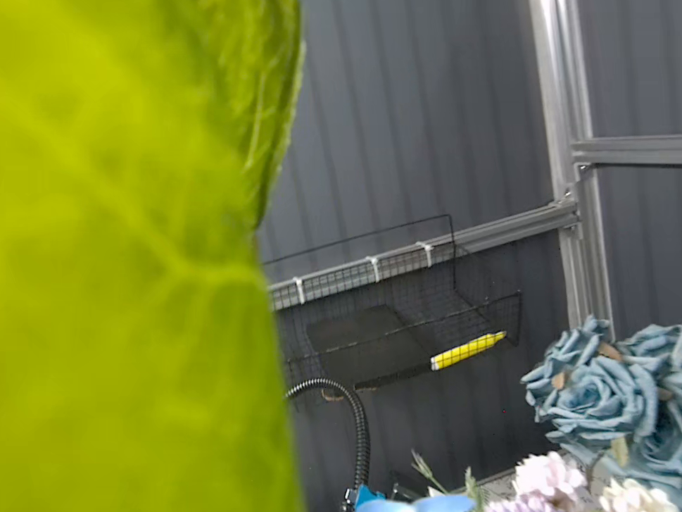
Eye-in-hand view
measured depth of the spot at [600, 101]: 0.802 metres
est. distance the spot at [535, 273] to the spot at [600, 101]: 0.275 metres
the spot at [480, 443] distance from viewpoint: 0.918 metres
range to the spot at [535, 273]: 0.898 metres
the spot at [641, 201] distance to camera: 0.791 metres
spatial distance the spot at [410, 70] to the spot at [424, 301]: 0.346 metres
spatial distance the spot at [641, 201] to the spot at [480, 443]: 0.450 metres
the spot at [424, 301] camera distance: 0.816 metres
